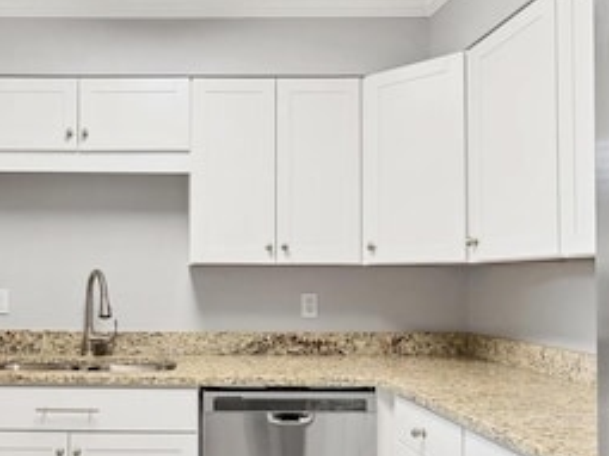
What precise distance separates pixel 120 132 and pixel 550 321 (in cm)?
179

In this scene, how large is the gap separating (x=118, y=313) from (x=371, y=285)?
115 centimetres

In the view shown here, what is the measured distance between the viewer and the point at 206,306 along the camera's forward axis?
10.3 feet

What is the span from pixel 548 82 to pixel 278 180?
1.13 metres

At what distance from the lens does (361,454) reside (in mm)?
2512

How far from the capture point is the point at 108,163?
2881 millimetres

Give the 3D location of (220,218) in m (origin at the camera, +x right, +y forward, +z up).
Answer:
(-0.37, 2.95, 0.04)

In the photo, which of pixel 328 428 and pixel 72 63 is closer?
pixel 328 428

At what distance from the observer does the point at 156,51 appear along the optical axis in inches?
120

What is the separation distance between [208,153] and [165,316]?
761 mm

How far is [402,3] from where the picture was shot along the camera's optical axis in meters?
3.30

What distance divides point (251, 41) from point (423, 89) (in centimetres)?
78

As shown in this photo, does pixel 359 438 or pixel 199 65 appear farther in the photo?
pixel 199 65

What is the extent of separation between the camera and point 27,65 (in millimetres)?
2947

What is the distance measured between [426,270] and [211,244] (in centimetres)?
101

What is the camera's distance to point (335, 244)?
304cm

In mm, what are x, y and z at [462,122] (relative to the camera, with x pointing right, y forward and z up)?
(552, 2831, 385)

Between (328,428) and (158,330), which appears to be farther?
(158,330)

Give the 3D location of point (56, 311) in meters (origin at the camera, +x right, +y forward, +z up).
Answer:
(-1.12, 2.99, -0.38)

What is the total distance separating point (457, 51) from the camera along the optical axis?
308cm

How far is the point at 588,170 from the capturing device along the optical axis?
2.03m
